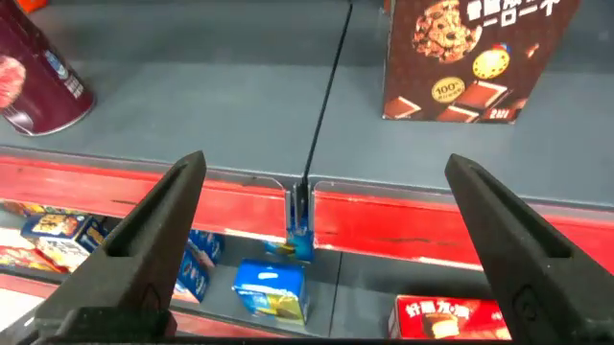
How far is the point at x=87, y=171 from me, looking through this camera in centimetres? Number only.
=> 23.5
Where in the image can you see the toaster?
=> Not in view.
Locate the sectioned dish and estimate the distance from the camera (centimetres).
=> No sectioned dish in this image.
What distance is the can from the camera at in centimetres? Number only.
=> 24.0
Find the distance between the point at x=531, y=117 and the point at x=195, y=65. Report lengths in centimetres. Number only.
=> 29.4
